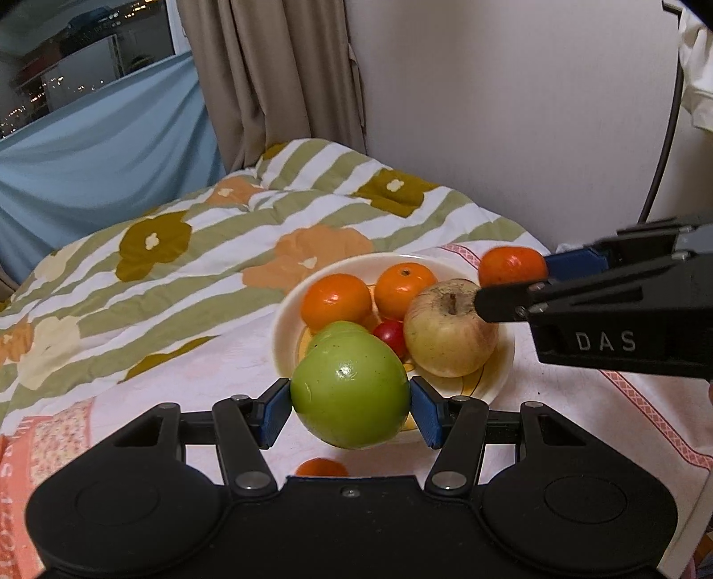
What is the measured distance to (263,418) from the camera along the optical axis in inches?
4.20

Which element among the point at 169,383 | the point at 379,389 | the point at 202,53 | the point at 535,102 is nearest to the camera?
the point at 379,389

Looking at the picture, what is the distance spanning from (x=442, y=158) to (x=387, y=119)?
31.6cm

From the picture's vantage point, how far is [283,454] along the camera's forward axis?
8.85 inches

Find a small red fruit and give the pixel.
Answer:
(389,334)

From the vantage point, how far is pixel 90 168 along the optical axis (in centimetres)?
94.1

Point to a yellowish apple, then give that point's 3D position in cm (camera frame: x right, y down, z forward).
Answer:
[448,331], at (6.4, 1.4, 21.3)

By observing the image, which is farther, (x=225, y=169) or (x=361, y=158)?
(x=225, y=169)

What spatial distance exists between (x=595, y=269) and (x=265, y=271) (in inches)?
24.82

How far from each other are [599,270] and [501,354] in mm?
117

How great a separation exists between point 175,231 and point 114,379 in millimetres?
419

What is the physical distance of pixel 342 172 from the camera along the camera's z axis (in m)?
0.981

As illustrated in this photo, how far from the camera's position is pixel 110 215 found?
3.581 feet

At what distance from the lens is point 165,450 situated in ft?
0.229

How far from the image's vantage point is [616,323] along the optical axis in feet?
0.227

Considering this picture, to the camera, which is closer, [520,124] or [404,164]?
[520,124]

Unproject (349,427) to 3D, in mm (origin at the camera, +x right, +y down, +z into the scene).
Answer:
(-1, 47, 127)

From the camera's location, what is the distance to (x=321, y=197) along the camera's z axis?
32.44 inches

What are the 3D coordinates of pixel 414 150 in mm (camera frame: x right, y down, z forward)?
(240, -615, 1158)

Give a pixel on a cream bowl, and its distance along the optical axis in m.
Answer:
[284, 330], 0.282 m

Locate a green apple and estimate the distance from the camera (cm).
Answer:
[351, 390], 12.6 cm
